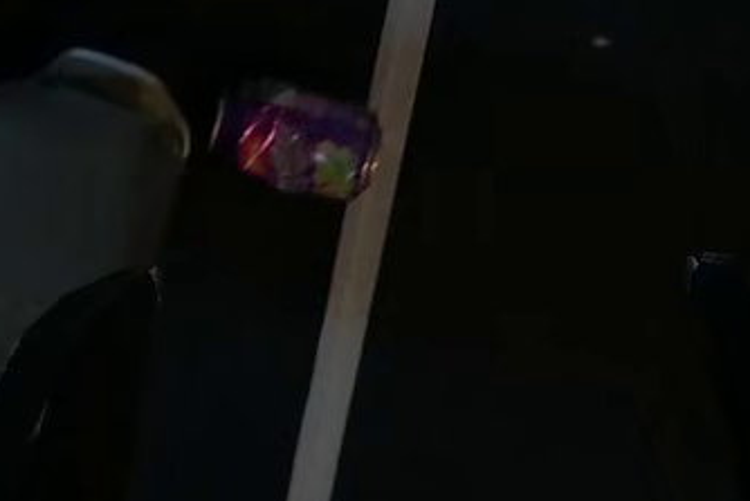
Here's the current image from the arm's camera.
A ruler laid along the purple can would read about 4.1 inches.
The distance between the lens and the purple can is 22.1 inches.
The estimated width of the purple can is 2.5 inches.
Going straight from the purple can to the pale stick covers 6.7 inches.
